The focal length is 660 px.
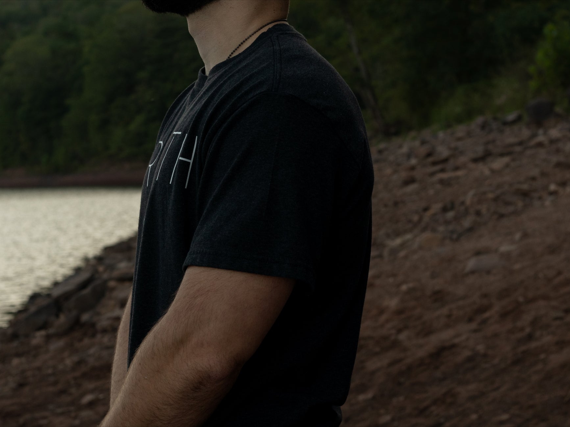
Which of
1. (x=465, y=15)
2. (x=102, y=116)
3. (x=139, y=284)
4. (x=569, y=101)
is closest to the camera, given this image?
(x=139, y=284)

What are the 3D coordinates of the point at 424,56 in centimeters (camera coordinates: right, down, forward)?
(589, -663, 2786)

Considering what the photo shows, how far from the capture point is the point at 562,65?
1545 centimetres

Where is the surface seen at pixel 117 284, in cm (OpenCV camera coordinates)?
(-268, 114, 1057)

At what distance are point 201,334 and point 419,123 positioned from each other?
28491 millimetres

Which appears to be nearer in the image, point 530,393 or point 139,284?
point 139,284

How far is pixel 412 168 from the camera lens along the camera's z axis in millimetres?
12655

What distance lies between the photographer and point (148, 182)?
4.97ft

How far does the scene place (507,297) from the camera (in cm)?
516

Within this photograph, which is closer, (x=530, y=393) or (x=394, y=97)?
(x=530, y=393)

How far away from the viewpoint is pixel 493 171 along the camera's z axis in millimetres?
9985

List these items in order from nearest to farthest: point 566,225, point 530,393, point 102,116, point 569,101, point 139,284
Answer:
point 139,284, point 530,393, point 566,225, point 569,101, point 102,116

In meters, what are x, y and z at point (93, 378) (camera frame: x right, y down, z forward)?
(-1.74, 1.49, 6.00)

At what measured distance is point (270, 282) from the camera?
1.12 m

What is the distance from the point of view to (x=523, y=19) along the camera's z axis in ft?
78.1

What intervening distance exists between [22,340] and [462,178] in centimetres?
690

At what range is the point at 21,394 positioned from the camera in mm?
6083

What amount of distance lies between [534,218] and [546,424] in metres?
4.06

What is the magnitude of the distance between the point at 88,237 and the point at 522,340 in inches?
704

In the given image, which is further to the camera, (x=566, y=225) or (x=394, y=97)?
(x=394, y=97)

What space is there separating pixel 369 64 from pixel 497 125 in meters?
18.4

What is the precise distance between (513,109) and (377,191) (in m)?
7.45

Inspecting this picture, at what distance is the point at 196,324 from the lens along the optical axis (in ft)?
3.74
